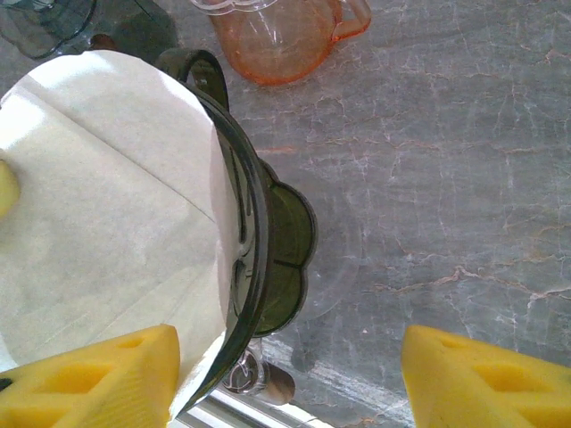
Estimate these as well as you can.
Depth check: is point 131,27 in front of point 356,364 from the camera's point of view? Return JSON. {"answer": false}
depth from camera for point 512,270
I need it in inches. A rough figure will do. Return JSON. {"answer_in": 9}
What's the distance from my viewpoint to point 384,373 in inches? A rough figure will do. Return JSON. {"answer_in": 10}
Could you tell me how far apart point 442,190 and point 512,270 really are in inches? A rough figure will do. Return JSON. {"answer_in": 3}
